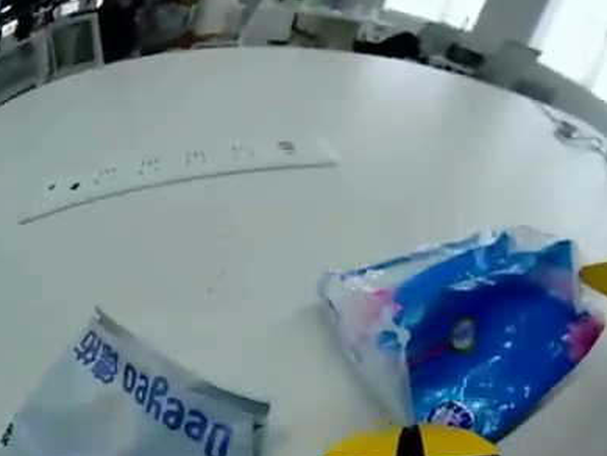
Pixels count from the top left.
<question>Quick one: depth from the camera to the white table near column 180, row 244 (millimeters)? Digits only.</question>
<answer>198</answer>
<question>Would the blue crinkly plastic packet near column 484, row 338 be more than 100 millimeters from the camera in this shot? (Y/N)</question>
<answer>Y</answer>
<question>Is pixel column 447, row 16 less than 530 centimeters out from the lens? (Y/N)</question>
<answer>Y</answer>
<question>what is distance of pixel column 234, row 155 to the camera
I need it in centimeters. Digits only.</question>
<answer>28.6</answer>
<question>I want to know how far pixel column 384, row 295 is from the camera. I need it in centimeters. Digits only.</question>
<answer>13.7</answer>
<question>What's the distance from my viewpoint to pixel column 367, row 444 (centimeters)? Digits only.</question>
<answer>8.4</answer>
